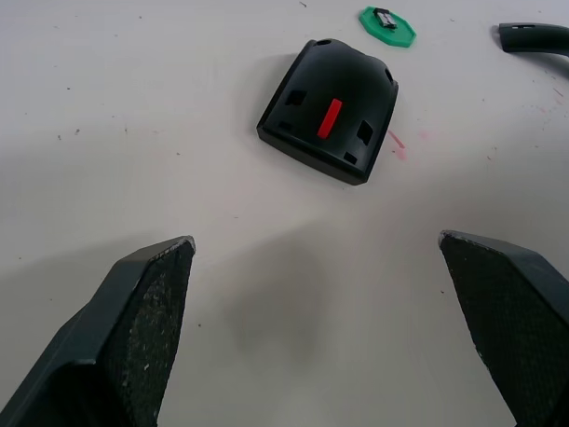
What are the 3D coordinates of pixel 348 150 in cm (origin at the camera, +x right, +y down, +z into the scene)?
(3.0, -2.9, 17.1)

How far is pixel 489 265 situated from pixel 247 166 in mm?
115

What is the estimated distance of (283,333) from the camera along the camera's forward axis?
0.131 m

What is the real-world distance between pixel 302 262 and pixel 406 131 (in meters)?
0.123

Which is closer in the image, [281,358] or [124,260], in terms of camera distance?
[124,260]

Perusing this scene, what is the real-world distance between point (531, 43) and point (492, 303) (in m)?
0.353

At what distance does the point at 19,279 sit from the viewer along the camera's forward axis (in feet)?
0.373

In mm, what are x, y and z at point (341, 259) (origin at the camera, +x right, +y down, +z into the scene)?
(24, 20, 156)

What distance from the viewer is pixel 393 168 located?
20.3 centimetres

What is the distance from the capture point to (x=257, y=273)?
14.0cm

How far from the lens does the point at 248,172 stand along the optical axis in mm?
168

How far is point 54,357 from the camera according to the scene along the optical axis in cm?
5.6

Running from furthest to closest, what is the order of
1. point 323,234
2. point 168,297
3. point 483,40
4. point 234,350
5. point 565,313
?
1. point 483,40
2. point 323,234
3. point 234,350
4. point 168,297
5. point 565,313

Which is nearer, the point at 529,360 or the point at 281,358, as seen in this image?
the point at 529,360

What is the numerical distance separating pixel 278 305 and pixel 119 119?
4.25 inches

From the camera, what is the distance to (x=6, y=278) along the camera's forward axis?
113mm

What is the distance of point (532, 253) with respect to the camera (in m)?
0.075

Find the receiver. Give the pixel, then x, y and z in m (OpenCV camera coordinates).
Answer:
(386,18), at (0.079, -0.151, 0.279)
